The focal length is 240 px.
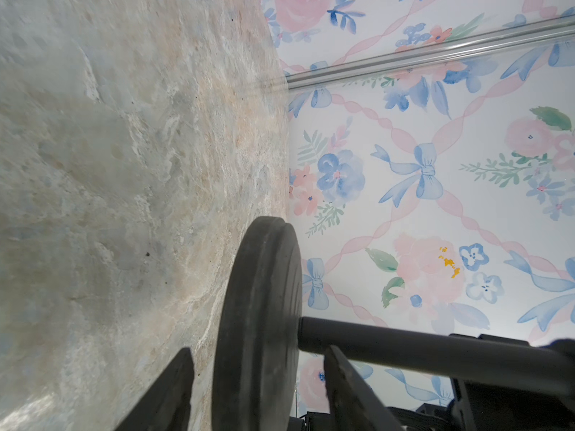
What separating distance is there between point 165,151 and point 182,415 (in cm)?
16.9

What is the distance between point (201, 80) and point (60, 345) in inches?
9.39

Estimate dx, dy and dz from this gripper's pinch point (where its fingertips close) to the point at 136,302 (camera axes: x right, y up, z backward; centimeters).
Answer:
(-9.3, -0.4, -6.0)

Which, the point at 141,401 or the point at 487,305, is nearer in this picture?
the point at 141,401

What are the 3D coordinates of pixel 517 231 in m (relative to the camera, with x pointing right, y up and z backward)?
(0.551, -0.036, -0.651)

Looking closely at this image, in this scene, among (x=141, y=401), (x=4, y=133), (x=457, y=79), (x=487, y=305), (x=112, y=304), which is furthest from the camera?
(x=457, y=79)

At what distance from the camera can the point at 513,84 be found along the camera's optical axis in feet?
2.251

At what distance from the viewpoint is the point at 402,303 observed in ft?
2.205

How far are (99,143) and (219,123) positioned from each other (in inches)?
6.63

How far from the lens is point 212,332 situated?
0.252 meters

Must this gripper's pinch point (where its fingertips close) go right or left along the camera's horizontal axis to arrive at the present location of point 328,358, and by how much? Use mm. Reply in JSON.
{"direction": "right", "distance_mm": 26}

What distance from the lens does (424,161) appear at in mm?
703

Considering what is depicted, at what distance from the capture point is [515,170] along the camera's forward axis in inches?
26.20

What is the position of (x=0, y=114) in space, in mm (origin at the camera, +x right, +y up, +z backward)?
(-120, 40, -88)

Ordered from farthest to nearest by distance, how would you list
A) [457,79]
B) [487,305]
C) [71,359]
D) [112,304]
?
[457,79]
[487,305]
[112,304]
[71,359]

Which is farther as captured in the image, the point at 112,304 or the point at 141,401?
the point at 112,304

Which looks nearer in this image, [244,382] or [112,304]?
[244,382]

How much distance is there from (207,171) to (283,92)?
19.03 inches

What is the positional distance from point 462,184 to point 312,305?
1.628 feet

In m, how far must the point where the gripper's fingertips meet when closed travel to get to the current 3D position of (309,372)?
0.720

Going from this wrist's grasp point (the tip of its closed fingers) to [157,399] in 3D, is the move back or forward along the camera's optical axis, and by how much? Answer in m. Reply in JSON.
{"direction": "back", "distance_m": 0.032}

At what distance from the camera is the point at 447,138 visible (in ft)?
2.296

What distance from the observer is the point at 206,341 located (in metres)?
0.241

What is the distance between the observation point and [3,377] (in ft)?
0.278

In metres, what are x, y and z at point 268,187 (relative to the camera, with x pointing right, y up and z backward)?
(-0.041, 0.053, -0.491)

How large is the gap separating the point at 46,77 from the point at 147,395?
0.462 ft

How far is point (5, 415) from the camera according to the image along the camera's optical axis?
8.5cm
